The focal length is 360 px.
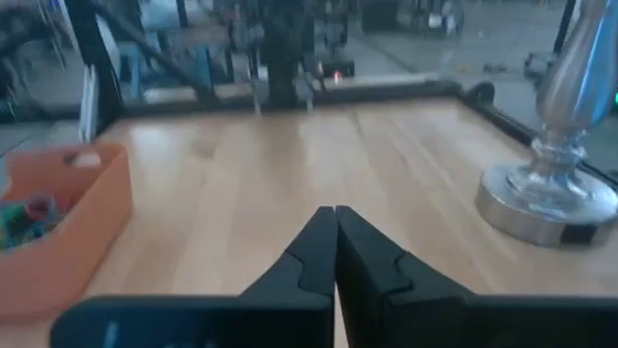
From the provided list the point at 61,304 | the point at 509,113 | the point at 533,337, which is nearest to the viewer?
the point at 533,337

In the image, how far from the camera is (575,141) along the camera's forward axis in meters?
0.364

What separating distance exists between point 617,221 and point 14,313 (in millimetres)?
556

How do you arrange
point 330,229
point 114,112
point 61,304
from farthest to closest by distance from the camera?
1. point 114,112
2. point 61,304
3. point 330,229

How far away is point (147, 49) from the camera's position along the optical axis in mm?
686

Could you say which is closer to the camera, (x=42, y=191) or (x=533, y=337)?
(x=533, y=337)

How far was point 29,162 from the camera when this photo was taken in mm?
412

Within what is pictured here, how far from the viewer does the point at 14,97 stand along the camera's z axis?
0.723 meters

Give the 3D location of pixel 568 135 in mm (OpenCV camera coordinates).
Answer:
(253, -38, 358)

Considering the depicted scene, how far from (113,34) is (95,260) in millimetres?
518

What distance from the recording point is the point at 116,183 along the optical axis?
0.376 m

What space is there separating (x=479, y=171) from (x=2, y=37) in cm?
91.6

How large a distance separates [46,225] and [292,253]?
0.361 m

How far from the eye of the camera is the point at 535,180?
0.382 meters

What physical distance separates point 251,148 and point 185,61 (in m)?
0.271

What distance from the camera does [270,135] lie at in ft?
2.084

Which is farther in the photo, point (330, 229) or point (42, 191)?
point (42, 191)

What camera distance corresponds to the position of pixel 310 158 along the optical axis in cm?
55.0

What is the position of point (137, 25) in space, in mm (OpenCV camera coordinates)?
(-340, -293, 697)

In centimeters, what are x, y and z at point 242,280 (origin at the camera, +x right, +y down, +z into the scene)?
(-6.1, 9.8, 32.9)

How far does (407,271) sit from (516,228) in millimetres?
357

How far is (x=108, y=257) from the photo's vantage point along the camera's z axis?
35.9 centimetres

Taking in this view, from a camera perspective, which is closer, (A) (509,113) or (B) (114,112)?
(A) (509,113)
